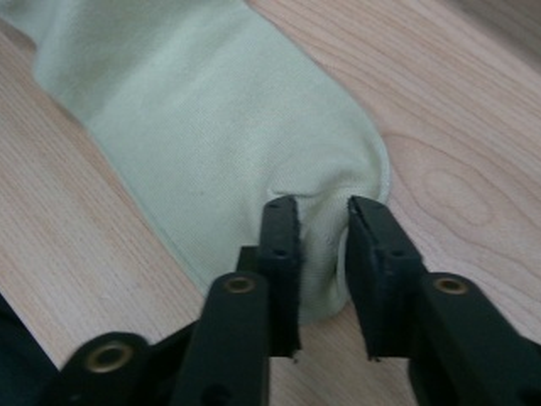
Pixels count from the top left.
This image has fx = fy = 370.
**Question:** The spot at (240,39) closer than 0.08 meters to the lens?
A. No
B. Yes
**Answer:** A

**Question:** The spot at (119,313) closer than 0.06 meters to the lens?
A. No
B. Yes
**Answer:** A

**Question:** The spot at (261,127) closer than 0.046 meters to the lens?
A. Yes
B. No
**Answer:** B

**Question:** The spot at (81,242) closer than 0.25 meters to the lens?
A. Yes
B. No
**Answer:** A

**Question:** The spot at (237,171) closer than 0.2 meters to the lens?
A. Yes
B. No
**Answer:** A

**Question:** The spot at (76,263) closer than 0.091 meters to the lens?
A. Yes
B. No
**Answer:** B

